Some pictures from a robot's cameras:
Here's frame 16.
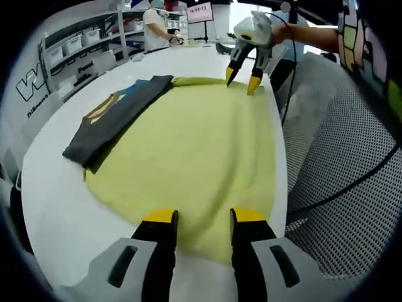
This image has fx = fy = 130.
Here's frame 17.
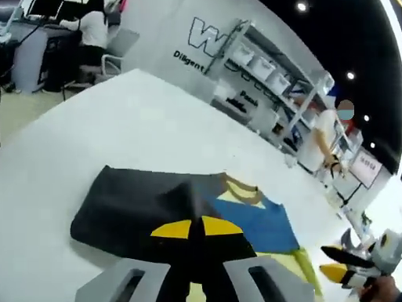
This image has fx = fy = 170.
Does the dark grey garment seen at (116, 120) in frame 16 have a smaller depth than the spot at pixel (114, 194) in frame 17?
No
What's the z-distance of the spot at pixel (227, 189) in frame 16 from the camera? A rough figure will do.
14 cm
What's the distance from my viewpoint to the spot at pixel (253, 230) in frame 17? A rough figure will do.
29 cm
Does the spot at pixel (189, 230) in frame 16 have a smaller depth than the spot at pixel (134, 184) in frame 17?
Yes
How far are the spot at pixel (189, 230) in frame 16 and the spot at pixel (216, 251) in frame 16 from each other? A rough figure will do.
3 cm
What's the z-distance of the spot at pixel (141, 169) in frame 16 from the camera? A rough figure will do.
15 cm
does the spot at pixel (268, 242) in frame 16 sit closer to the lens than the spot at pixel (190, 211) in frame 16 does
Yes
